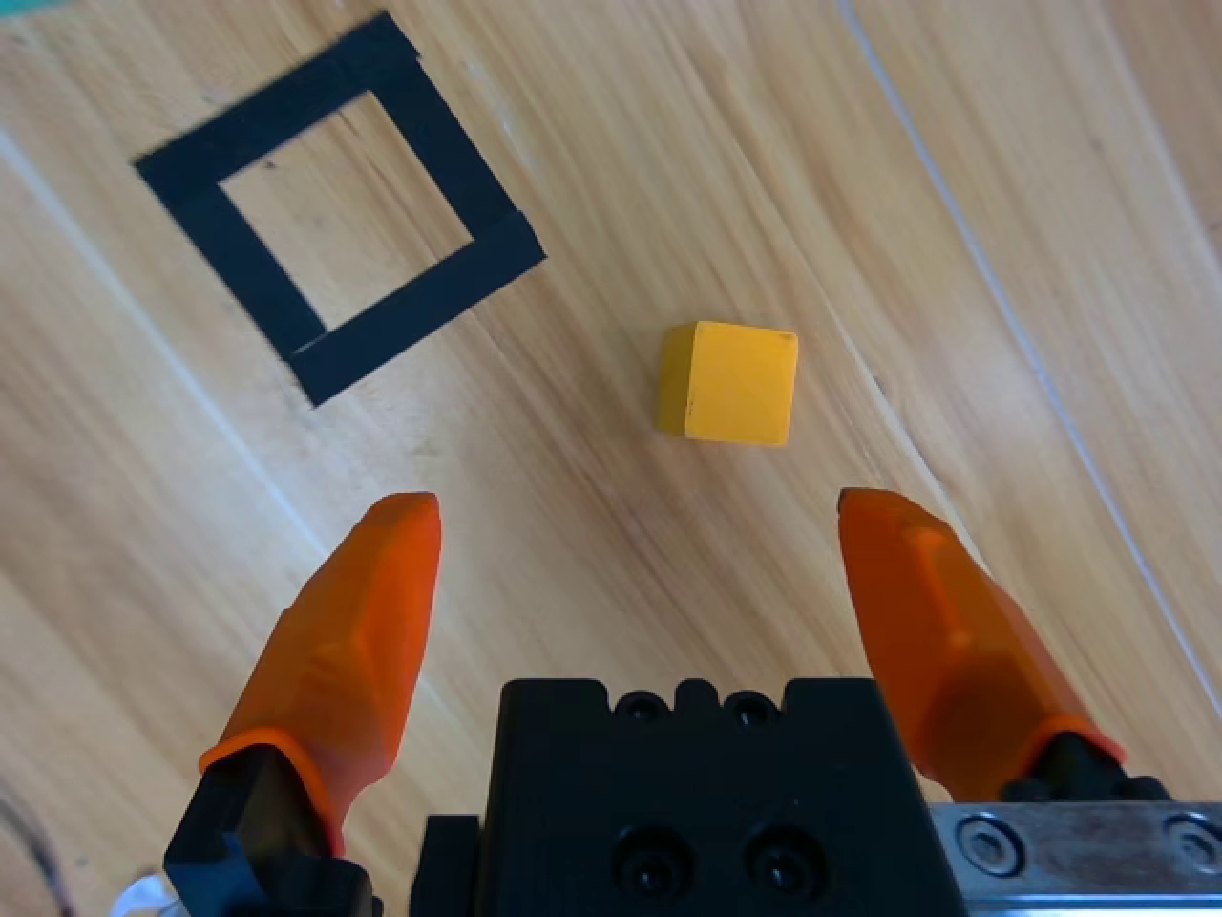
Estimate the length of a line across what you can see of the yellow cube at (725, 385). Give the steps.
Real span ≈ 4.0 cm
Endpoints: (721, 442), (731, 324)
Span in the image = √((731 - 721)² + (442 - 324)²) = 118 px
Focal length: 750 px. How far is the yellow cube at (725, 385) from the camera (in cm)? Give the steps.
Distance from the camera = focal length · real span / span in the image = 750 · 4.0 / 118 = 25.4 cm
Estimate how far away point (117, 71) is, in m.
0.250
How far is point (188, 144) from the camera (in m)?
0.256
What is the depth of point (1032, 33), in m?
0.308
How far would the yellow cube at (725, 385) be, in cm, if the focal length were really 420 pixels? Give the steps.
Distance from the camera = focal length · real span / span in the image = 420 · 4.0 / 118 = 14.2 cm
